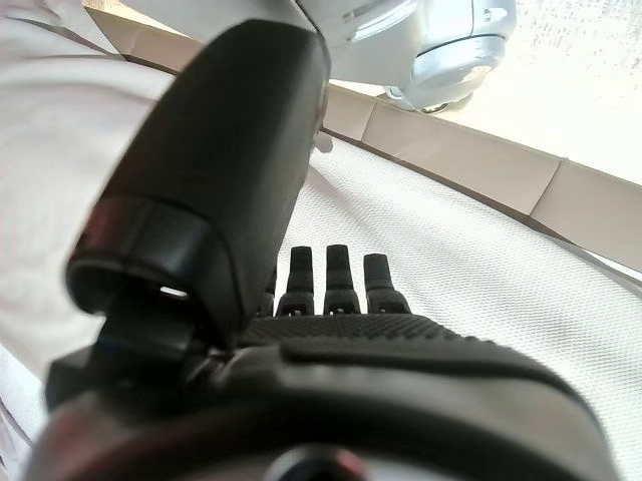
Of point column 369, row 93 and point column 522, row 338, the shallower in depth is point column 522, row 338.
The camera's distance to point column 410, row 285 comes out to 32cm.
The range from the camera to point column 190, row 49 is 57cm.
By my estimate, point column 337, row 235 is 34cm from the camera.
The scene depth at point column 501, row 330 is 30cm.
Between point column 190, row 49 and point column 501, row 330, the distance is 65cm.
